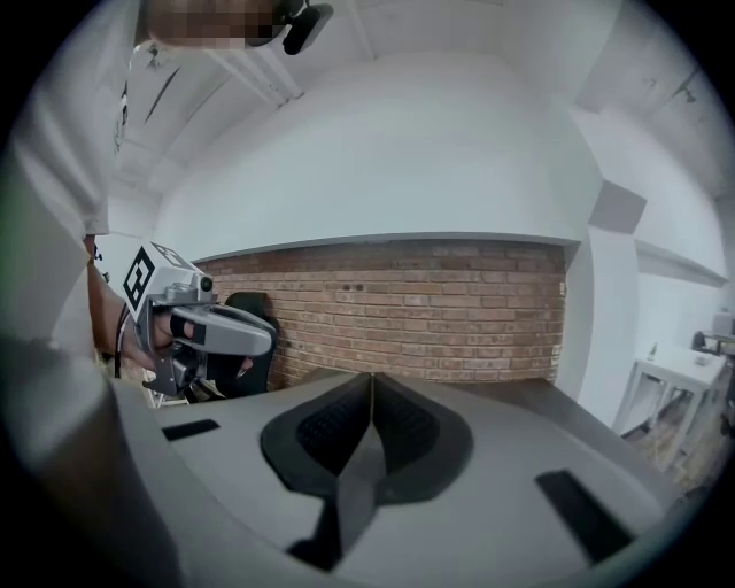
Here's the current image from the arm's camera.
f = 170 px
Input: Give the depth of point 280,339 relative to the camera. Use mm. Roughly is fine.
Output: Around 1020 mm.
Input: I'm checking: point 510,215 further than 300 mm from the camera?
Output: Yes.
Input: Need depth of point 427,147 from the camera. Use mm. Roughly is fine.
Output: Around 658 mm.
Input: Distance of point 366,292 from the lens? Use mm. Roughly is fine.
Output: Around 868 mm.
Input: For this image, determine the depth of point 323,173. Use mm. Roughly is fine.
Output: Around 806 mm.
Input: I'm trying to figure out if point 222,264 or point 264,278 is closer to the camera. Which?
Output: Point 264,278.
